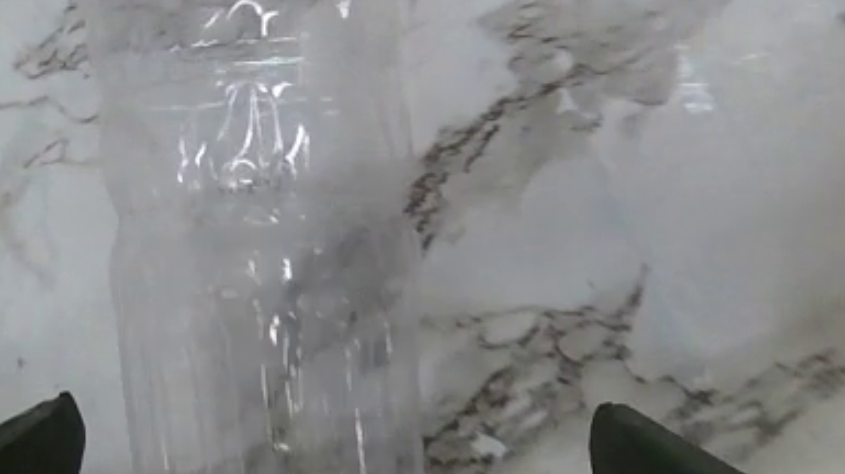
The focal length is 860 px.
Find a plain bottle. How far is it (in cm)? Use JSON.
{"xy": [260, 281], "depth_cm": 21.9}
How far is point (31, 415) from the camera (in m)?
0.136
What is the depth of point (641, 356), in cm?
21.0
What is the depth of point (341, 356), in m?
0.219
